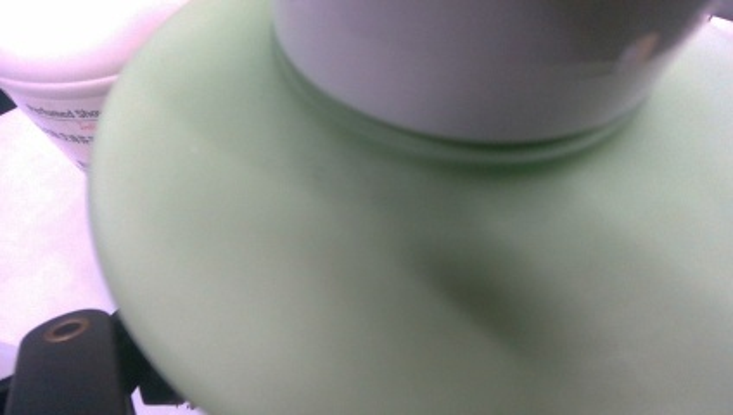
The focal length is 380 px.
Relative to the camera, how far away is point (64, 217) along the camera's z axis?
254 millimetres

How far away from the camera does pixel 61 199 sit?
10.32 inches

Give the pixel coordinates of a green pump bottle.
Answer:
(346, 260)

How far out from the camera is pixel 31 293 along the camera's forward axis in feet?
0.73

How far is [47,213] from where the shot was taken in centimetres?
25.5

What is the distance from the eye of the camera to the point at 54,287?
0.23 meters

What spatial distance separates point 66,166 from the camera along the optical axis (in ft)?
0.92

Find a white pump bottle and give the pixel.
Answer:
(54, 59)

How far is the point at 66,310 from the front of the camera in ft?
0.71

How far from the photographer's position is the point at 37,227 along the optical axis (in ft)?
0.82
